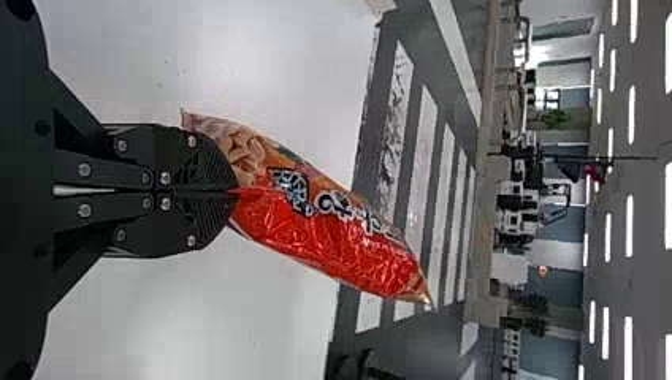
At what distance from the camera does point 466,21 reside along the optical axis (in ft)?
16.186

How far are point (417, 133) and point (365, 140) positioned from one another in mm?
1120

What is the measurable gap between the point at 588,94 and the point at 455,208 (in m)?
10.836

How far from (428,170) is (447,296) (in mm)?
2123

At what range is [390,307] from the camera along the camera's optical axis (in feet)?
9.587

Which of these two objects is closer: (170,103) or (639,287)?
(170,103)

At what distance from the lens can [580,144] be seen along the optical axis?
41.414ft

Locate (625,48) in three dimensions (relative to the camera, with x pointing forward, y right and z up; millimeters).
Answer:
(7932, 6592, 3266)

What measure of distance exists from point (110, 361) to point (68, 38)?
264 mm

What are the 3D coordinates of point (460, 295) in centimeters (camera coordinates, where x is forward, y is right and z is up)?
(554.8, 192.3, -173.0)

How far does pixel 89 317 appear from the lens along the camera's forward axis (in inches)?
10.77

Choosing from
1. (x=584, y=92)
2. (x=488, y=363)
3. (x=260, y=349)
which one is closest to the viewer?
(x=260, y=349)

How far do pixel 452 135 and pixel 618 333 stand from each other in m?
6.379

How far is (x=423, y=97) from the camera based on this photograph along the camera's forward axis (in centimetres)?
339.2

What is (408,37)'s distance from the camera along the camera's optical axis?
293.2 centimetres

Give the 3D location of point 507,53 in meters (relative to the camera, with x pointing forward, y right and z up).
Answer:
(7.497, 3.650, 2.977)

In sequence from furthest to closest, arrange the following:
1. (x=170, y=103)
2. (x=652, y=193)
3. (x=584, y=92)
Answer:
(x=584, y=92)
(x=652, y=193)
(x=170, y=103)

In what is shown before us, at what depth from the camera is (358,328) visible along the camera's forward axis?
2415 mm

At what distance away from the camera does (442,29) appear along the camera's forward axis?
3860mm

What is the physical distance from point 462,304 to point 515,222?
3.641 metres

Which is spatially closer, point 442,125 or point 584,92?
point 442,125

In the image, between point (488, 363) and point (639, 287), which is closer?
point (639, 287)

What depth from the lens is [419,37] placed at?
317.4 cm
